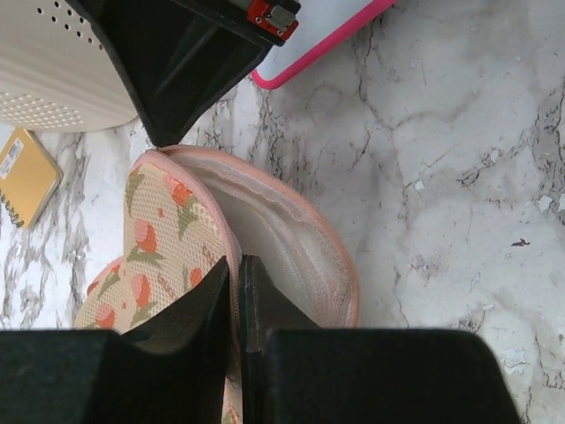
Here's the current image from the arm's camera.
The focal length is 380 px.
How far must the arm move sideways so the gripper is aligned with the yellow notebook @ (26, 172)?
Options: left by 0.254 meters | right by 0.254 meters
left by 0.254 meters

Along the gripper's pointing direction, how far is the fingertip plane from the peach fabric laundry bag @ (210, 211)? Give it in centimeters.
1.5 centimeters

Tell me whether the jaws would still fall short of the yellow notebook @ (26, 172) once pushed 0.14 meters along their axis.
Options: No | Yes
Yes

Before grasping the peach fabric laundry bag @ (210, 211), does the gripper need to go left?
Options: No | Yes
Yes

